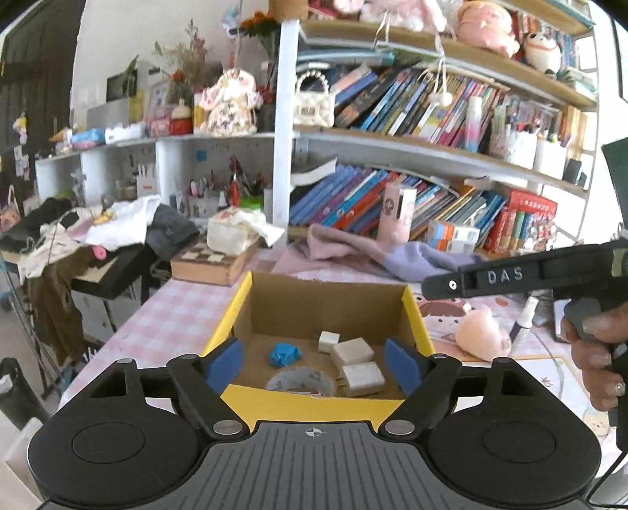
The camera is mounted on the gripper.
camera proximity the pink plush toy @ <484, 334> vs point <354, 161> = pink plush toy @ <484, 334>
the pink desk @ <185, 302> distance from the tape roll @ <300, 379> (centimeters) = 29.6
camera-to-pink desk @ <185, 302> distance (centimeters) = 52.5
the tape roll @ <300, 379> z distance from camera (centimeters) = 36.0
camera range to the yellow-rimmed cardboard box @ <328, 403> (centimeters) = 22.9
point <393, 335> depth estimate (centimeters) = 44.5
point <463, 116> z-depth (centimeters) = 63.6
